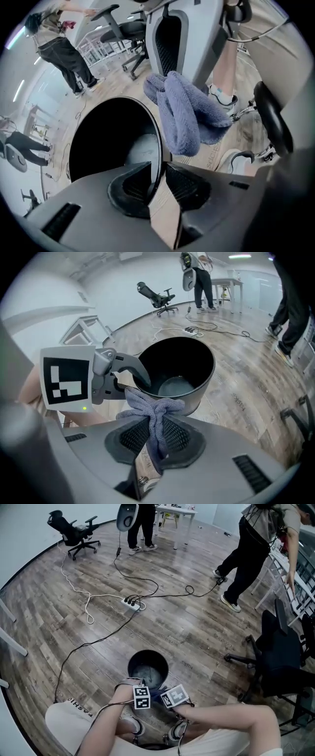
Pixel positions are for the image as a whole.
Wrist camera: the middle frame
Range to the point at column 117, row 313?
~2.324 m.
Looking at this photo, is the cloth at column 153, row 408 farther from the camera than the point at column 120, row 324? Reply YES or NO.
NO.
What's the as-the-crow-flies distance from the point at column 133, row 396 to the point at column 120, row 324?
~3.801 m.
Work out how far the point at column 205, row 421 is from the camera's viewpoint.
~0.263 m.
